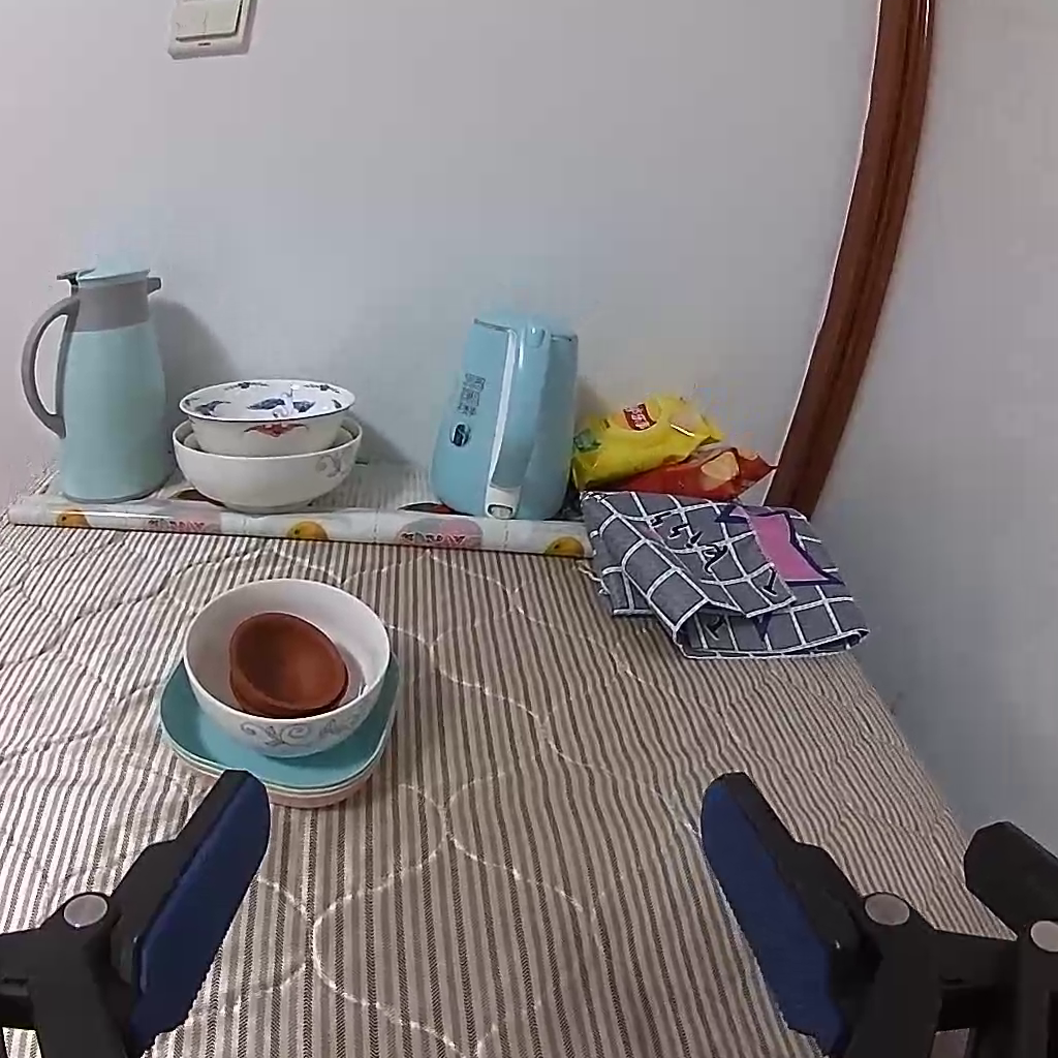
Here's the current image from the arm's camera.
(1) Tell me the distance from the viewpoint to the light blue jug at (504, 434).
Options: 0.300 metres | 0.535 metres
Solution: 0.535 metres
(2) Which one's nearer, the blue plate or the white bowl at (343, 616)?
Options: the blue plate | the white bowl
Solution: the blue plate
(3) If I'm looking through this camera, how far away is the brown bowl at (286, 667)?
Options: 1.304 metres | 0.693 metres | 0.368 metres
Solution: 0.368 metres
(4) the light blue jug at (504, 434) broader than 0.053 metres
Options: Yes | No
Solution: Yes
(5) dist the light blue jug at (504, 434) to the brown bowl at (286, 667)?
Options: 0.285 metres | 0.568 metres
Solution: 0.285 metres
